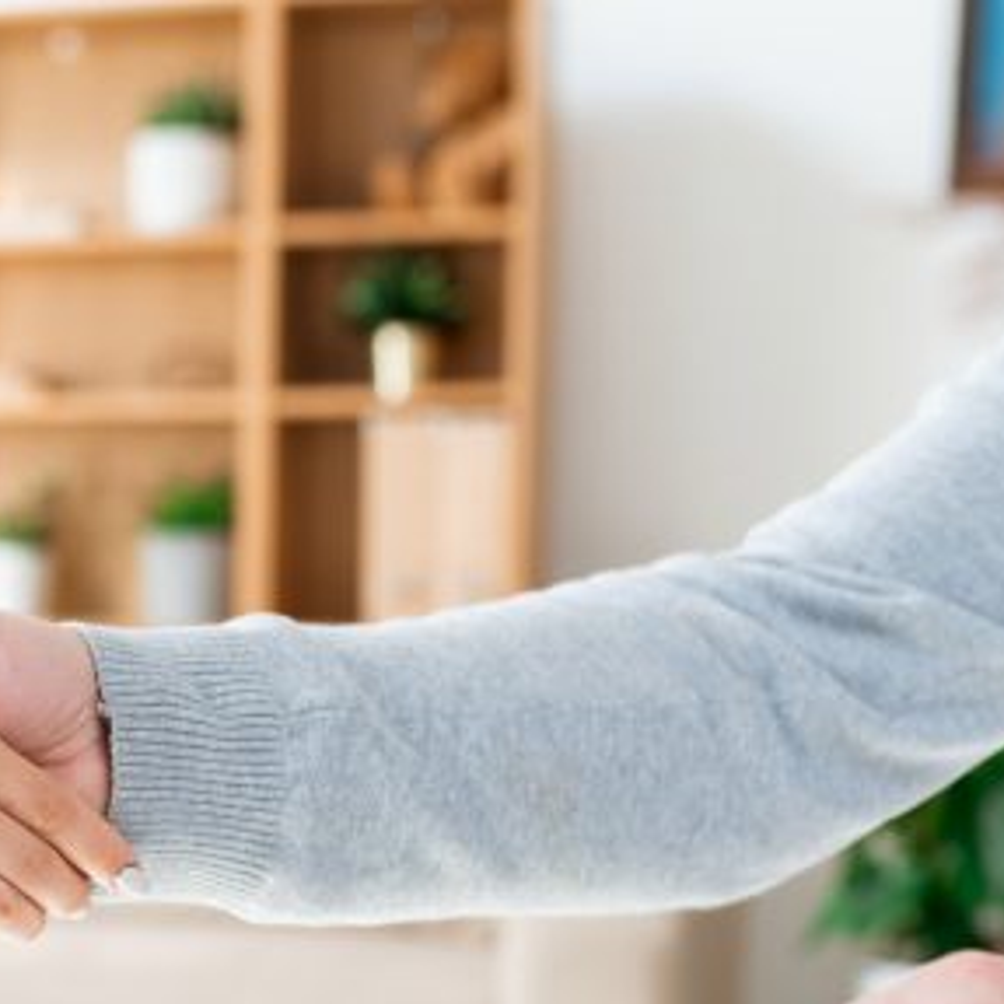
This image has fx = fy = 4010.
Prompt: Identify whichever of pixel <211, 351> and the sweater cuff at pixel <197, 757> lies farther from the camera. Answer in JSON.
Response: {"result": "pixel <211, 351>"}

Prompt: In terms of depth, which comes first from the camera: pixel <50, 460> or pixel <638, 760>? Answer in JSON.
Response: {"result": "pixel <638, 760>"}

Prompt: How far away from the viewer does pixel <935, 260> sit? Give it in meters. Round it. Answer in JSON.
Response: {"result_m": 3.5}

